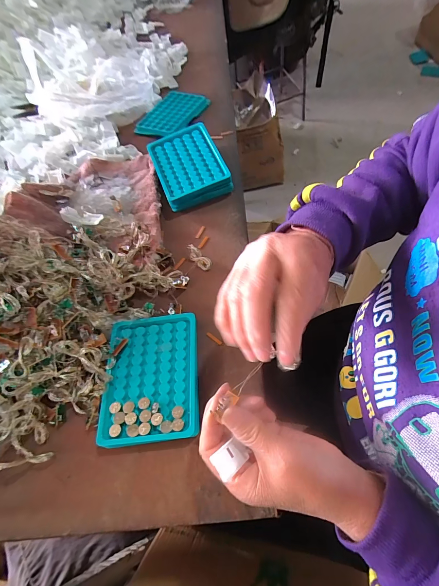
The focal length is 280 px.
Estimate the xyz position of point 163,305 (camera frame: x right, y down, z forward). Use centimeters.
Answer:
(-6.4, 2.1, 34.9)

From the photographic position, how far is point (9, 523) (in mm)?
257

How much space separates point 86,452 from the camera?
11.04 inches

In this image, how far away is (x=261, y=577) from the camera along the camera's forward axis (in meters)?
0.373

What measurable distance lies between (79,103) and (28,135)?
15.4 cm

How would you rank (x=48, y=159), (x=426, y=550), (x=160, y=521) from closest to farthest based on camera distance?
1. (x=426, y=550)
2. (x=160, y=521)
3. (x=48, y=159)

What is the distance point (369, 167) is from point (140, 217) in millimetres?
306

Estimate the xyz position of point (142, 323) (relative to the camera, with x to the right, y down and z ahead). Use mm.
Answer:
(-84, 40, 326)

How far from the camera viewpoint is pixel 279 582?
0.363 metres

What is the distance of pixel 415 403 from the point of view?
0.177 meters

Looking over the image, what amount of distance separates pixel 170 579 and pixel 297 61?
2326mm

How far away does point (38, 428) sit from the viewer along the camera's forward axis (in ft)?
0.972

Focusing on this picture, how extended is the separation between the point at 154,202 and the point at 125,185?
0.233 feet

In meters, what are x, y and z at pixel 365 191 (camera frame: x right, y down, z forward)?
(0.144, -0.094, 0.268)

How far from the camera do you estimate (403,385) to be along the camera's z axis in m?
0.191

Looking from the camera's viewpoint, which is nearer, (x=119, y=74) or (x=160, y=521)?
(x=160, y=521)

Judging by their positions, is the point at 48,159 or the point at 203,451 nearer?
the point at 203,451

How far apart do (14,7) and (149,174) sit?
0.634m

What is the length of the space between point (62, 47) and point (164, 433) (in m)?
0.798

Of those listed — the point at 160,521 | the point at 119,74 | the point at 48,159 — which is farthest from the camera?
the point at 119,74

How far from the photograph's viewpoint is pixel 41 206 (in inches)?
15.91

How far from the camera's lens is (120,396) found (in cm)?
28.6
